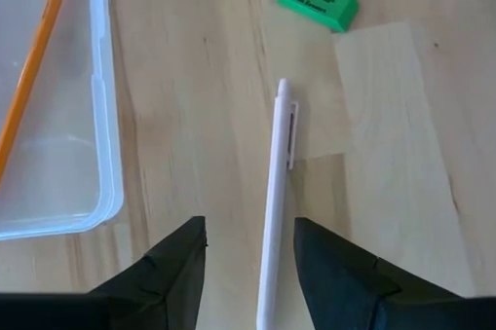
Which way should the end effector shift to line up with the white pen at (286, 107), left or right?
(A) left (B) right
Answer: (B)
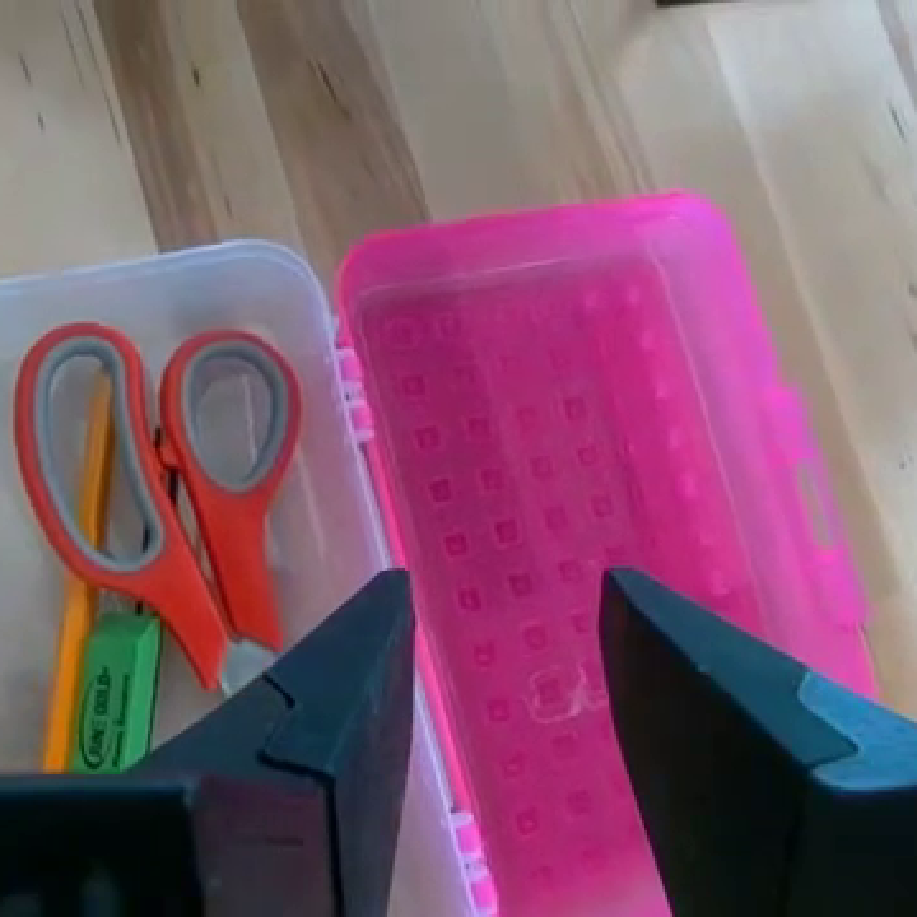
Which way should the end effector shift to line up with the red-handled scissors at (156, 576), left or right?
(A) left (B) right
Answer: (A)
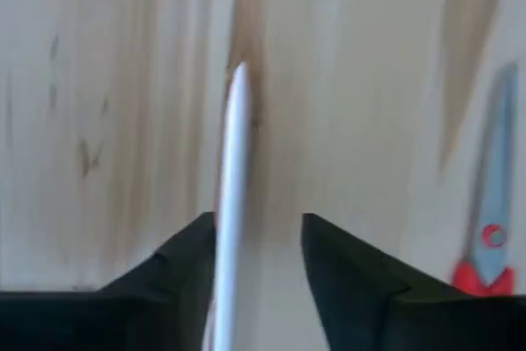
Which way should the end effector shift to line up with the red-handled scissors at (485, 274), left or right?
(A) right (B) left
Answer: (A)
